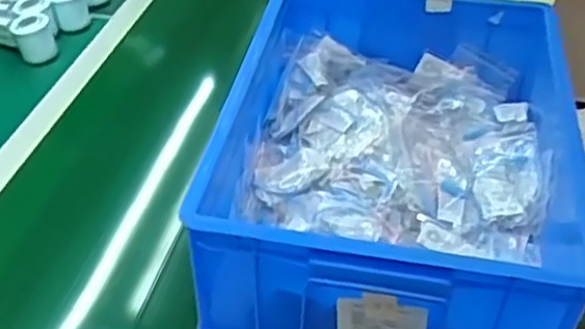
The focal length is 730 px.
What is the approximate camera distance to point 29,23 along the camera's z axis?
3.567ft

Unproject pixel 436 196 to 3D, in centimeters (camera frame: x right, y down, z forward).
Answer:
(15.0, 3.4, 77.1)

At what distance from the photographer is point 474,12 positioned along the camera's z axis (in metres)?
0.90

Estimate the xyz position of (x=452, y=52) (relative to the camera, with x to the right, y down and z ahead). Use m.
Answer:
(0.202, -0.142, 0.941)

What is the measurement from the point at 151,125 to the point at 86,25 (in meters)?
0.67

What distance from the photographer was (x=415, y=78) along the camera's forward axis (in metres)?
0.93

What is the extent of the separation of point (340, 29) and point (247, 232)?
438 millimetres

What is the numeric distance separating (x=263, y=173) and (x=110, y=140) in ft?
3.75

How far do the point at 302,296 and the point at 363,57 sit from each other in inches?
16.28

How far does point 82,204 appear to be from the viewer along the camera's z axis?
1989 millimetres

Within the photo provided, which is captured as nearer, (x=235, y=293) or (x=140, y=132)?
(x=235, y=293)

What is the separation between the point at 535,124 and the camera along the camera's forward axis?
818 mm

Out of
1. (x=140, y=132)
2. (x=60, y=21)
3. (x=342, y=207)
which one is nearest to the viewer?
(x=342, y=207)

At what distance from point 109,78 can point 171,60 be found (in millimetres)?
164

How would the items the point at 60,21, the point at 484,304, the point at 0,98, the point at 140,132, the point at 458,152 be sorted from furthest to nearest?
1. the point at 140,132
2. the point at 0,98
3. the point at 60,21
4. the point at 458,152
5. the point at 484,304

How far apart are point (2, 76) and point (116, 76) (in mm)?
395

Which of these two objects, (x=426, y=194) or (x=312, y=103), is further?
(x=312, y=103)

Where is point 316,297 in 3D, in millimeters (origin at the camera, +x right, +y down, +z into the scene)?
(21, 117, 643)

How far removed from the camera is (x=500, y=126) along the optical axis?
2.755 ft

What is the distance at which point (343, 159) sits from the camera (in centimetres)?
81.3

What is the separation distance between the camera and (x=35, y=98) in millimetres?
1371

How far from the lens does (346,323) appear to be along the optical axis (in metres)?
0.67

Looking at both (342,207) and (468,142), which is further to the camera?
(468,142)
